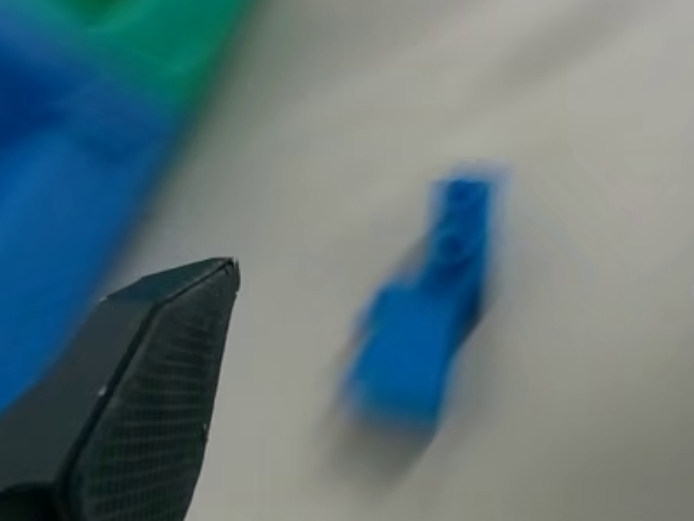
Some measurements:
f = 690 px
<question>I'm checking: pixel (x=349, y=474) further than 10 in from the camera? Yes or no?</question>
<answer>No</answer>
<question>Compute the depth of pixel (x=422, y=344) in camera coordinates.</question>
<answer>16.7 cm</answer>
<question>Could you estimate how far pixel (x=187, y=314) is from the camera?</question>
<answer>8.4 cm</answer>
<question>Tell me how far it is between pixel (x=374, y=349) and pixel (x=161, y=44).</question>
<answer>11.9 cm</answer>
